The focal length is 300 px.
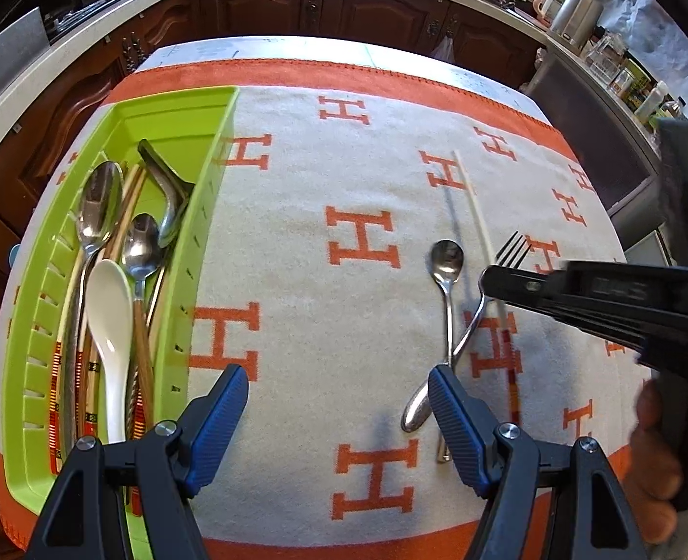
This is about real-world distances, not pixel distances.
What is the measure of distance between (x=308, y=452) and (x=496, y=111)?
435 millimetres

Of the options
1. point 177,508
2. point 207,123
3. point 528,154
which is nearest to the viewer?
point 177,508

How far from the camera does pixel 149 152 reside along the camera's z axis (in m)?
0.18

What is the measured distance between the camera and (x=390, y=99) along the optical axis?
0.28 meters

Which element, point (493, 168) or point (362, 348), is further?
point (493, 168)

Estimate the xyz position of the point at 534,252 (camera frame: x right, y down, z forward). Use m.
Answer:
(0.167, -0.026, 0.224)

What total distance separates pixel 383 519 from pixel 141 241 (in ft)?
0.70

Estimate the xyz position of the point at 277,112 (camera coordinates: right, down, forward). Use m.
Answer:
(-0.060, -0.155, 0.240)

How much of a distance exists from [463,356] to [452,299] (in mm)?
38

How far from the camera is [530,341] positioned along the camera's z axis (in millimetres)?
187

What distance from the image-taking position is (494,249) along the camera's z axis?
21.5 cm

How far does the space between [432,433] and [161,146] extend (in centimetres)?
29.3

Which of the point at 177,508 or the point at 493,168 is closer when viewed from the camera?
the point at 177,508

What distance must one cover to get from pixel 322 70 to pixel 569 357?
1.256 ft

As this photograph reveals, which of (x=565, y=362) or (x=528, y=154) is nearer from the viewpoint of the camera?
(x=565, y=362)

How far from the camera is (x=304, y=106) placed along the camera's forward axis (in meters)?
0.25

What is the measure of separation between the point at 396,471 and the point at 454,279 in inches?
4.95

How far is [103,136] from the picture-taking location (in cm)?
16.0

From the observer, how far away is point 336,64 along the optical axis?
0.30 metres

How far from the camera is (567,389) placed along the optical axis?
176 millimetres

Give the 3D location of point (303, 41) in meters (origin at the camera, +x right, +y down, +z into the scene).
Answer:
(-0.055, -0.348, 0.334)

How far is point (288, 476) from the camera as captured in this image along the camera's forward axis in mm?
130

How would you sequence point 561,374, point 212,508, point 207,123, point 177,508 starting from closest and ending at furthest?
point 177,508 → point 212,508 → point 561,374 → point 207,123
